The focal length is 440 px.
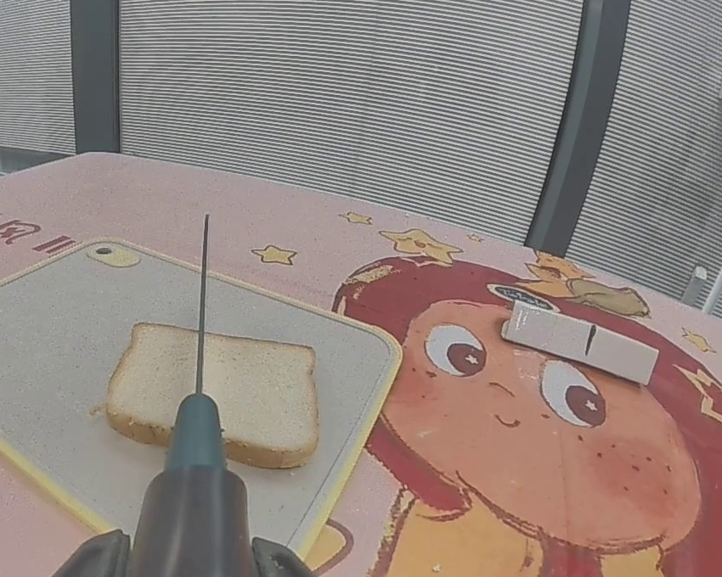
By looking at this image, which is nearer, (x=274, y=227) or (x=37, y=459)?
(x=37, y=459)

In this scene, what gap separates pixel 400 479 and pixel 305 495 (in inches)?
1.85

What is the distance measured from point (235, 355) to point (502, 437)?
0.147m

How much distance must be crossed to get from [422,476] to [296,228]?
29.7cm

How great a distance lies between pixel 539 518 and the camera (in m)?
0.193

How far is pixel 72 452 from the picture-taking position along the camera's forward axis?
146 millimetres

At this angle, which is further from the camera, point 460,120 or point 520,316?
point 460,120

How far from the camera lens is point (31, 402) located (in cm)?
16.0

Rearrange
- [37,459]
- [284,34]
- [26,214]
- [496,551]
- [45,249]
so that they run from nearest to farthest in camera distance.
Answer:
[37,459] → [496,551] → [45,249] → [26,214] → [284,34]

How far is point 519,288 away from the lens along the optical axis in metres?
0.432

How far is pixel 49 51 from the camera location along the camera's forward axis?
4.303 ft

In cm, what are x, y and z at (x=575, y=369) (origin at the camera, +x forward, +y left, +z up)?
(31.9, -15.5, -5.4)

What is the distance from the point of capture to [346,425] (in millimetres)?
210

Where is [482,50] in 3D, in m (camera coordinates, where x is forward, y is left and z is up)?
(1.142, -0.349, 0.612)

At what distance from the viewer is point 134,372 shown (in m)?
0.183

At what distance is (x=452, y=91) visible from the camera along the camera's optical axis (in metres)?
1.199

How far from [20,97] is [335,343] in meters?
1.985

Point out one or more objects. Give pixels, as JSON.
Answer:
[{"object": "knife", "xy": [202, 320]}]
